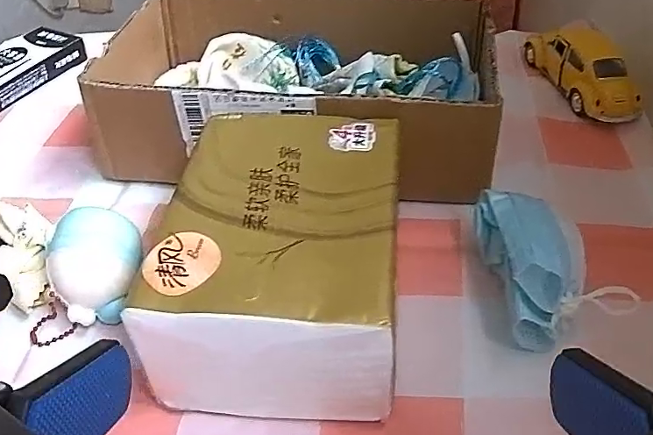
Edge to edge, how wide is the box near [260, 300] in meters? Leave out the unit.

0.092

Which is nearer in depth, the box near [260, 300] or the yellow toy car near [577, 58]?

box

Measure the straight-line distance from the yellow toy car near [577, 58] to the box near [260, 300]. Answer in meters. Leave out the unit.

0.307

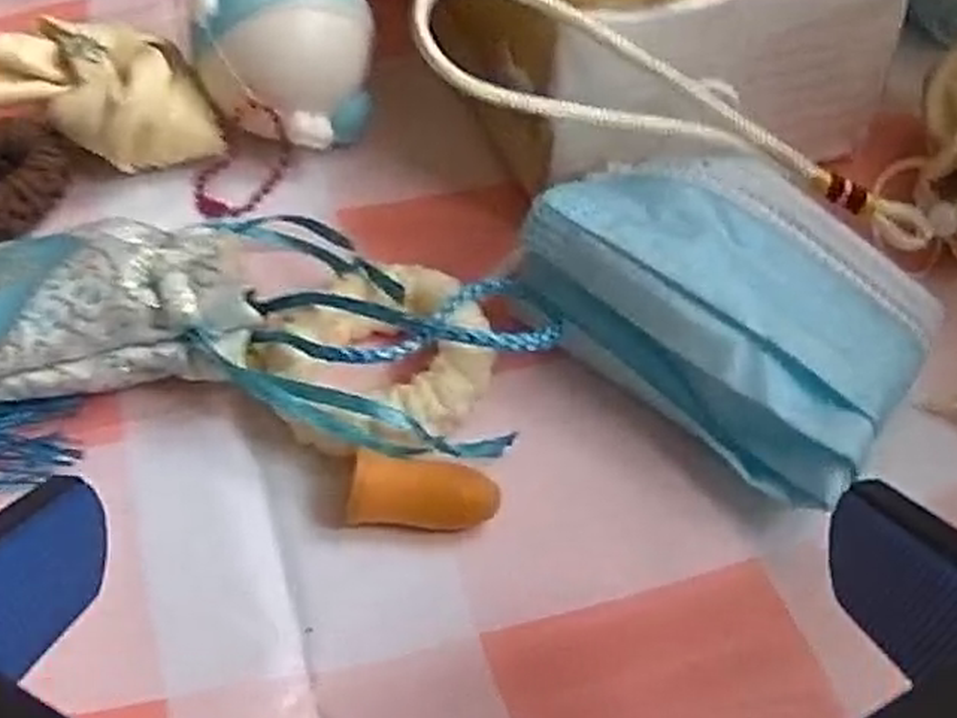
Measure the straight-line distance from the cream scrunchie near [436, 397] to the blue mask near [702, 282]. Answer in meters. Leave out the unit.

0.055

